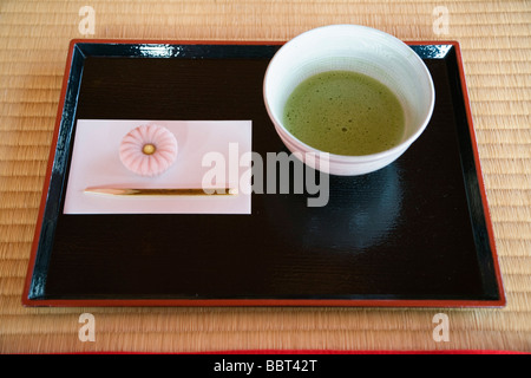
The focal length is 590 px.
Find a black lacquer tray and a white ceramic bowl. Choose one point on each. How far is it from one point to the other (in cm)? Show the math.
Black lacquer tray: pixel (281, 232), depth ~ 45.3 cm
White ceramic bowl: pixel (356, 59), depth ~ 46.5 cm
Gap in the image plane ~ 14.6 cm
Depth gap = 46.5 - 45.3 = 1.2 cm
Distance = sqrt(gap in the image plane**2 + depth gap**2) = sqrt(14.6**2 + 1.2**2) = 14.6 cm
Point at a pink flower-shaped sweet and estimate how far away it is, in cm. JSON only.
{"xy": [149, 150], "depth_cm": 46.2}
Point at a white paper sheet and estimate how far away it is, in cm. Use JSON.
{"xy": [182, 174], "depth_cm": 47.1}
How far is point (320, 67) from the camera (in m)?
0.47
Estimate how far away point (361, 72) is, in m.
0.47
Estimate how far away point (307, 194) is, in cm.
46.4
